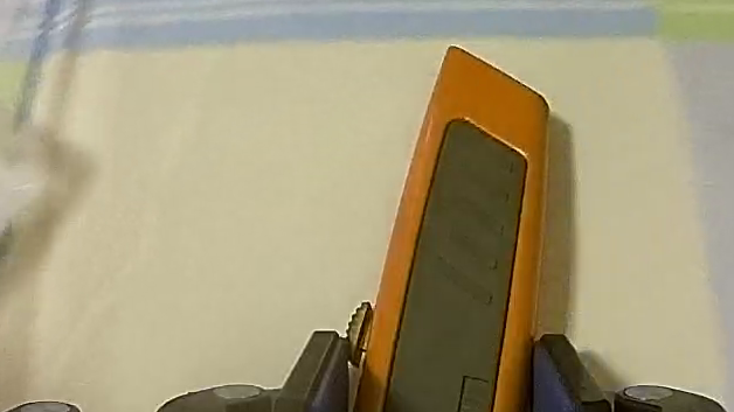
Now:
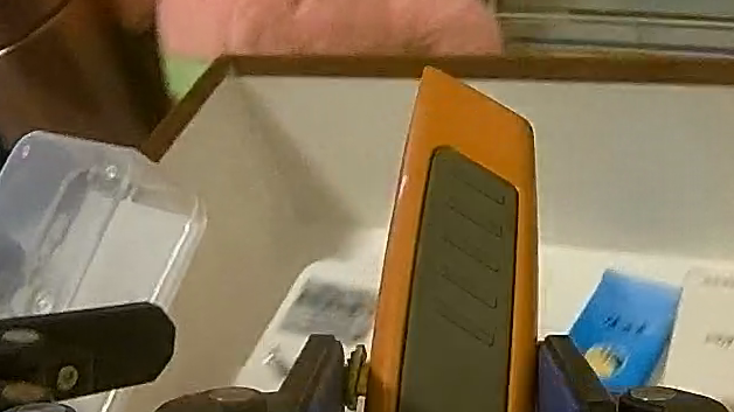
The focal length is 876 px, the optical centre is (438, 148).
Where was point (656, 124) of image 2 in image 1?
out of view
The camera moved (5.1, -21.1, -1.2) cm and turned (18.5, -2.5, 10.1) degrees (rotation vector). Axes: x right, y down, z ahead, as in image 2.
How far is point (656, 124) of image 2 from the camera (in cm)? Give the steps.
Same point in image 1: out of view, so can't triangulate
Depth by eye ≈ 34.7 cm
